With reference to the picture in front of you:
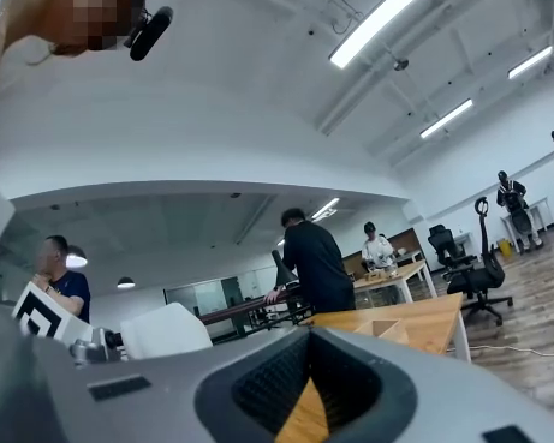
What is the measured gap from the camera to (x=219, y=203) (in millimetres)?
4886

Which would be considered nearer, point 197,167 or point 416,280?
point 197,167

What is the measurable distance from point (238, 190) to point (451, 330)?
79.92 inches

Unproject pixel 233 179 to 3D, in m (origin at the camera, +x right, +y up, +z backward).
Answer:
(-0.445, 0.429, -1.862)

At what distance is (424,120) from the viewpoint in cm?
280.1

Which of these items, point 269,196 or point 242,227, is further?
point 242,227

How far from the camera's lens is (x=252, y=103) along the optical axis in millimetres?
2560

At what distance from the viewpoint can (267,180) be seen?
2059 millimetres

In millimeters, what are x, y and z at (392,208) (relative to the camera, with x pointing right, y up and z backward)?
(3350, 445, -4677)

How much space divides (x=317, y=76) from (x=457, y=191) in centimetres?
402.2

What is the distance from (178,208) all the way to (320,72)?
4.308m

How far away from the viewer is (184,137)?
181.0 cm

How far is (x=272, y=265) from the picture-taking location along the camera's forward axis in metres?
7.262

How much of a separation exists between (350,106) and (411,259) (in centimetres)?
405.2

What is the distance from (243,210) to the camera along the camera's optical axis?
5603mm

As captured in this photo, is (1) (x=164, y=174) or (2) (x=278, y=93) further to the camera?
(2) (x=278, y=93)

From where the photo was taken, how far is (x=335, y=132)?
335.5 cm
